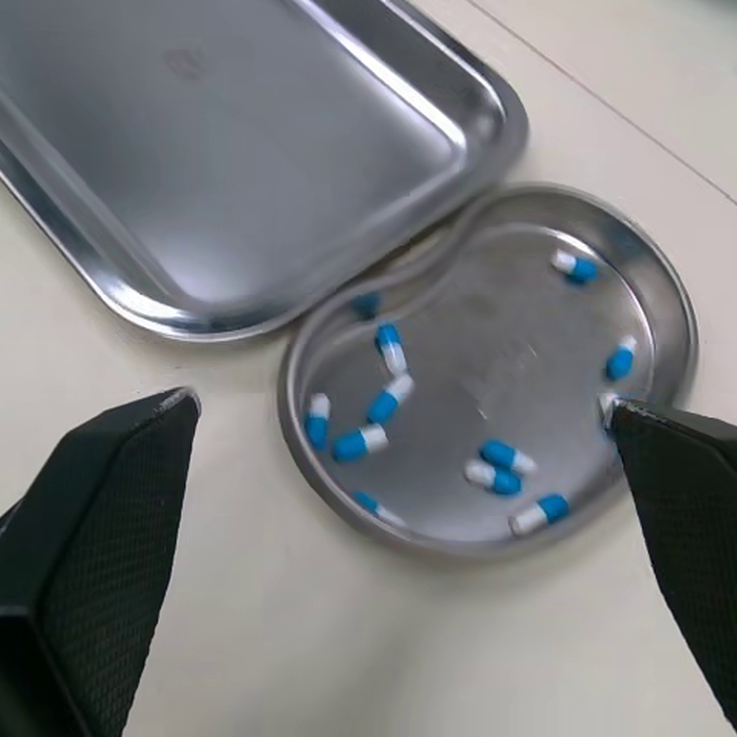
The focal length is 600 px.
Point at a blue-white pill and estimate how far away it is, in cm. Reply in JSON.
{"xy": [396, 392], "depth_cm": 22.4}
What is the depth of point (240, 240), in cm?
24.6
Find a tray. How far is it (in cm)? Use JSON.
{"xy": [508, 344], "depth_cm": 24.2}
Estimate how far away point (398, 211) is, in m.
0.264
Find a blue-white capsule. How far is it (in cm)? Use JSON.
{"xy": [550, 507], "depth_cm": 20.2}
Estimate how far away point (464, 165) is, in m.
0.276
